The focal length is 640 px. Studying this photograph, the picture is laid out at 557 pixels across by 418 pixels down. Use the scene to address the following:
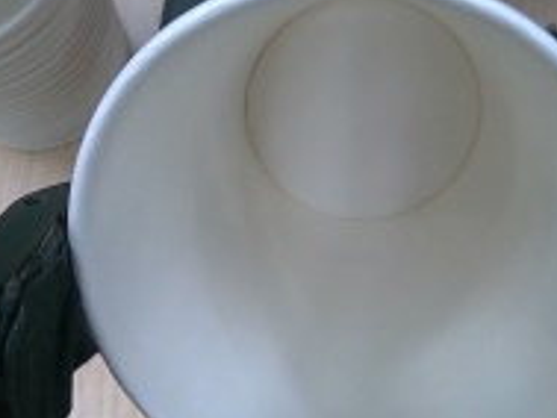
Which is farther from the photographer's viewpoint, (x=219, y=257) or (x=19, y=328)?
(x=219, y=257)

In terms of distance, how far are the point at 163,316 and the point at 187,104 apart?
0.032 m

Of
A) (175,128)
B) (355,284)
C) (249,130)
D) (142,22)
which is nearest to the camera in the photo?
(175,128)

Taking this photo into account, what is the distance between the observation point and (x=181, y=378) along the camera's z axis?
91mm

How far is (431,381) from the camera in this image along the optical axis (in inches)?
3.84

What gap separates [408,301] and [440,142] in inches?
1.62

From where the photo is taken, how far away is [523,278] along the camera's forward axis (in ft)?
0.326

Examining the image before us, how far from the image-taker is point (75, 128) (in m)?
0.234

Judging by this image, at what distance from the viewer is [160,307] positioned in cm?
9.4

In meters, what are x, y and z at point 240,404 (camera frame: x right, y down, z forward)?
(-0.006, 0.029, 0.093)

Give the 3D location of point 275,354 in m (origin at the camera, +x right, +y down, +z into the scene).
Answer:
(-0.001, 0.023, 0.102)

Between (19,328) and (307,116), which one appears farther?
(307,116)

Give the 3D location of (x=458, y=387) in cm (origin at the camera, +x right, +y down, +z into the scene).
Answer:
(2.6, 2.6, 9.5)

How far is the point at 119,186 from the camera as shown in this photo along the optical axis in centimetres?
8.7

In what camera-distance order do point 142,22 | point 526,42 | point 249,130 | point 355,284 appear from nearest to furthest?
point 526,42 → point 355,284 → point 249,130 → point 142,22

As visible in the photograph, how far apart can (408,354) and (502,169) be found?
0.040m

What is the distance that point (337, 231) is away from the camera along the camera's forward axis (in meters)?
0.147

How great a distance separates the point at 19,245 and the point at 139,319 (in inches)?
0.83

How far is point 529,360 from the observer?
91mm

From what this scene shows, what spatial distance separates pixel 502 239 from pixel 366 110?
0.043 m

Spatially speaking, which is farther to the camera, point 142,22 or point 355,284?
point 142,22

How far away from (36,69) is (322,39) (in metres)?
0.092

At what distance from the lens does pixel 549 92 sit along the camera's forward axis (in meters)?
0.081
